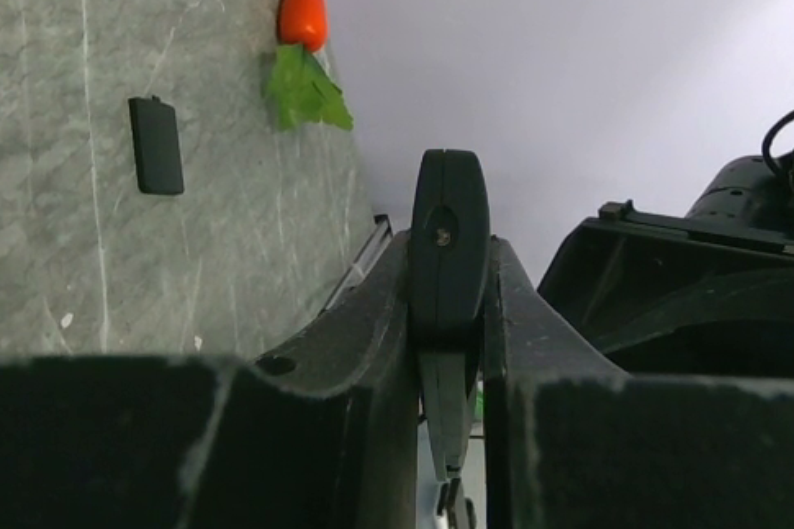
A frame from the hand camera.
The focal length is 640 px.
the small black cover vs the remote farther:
small black cover
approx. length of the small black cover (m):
0.059
